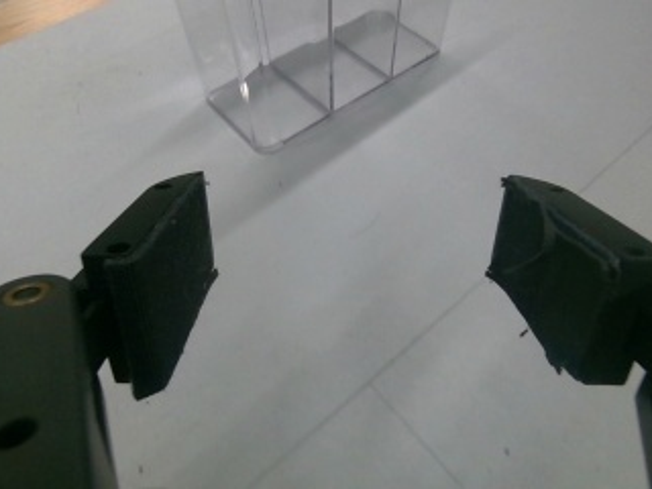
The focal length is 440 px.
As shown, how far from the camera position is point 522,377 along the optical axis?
152 millimetres

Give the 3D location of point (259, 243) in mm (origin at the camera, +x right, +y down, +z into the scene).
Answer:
(-28, 0, 186)

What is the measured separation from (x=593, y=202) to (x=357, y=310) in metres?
0.115

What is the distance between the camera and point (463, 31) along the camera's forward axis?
0.852 ft

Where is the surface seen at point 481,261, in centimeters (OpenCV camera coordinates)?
(6.3, 0.7, 17.8)

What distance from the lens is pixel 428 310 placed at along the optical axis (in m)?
0.168

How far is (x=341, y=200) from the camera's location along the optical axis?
0.197 meters

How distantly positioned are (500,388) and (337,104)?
0.503 ft

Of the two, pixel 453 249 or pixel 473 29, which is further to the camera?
pixel 473 29

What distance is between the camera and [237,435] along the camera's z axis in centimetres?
14.6

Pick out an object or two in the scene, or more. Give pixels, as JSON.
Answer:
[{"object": "clear box", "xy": [320, 62]}]

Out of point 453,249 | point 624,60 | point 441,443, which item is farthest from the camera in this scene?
point 624,60

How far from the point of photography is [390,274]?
17.7cm

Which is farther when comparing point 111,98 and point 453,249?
point 111,98

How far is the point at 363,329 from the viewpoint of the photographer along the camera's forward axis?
165 millimetres

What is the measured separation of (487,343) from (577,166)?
0.330 feet

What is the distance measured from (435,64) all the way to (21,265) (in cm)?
22.7

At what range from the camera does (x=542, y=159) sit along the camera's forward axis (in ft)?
0.672
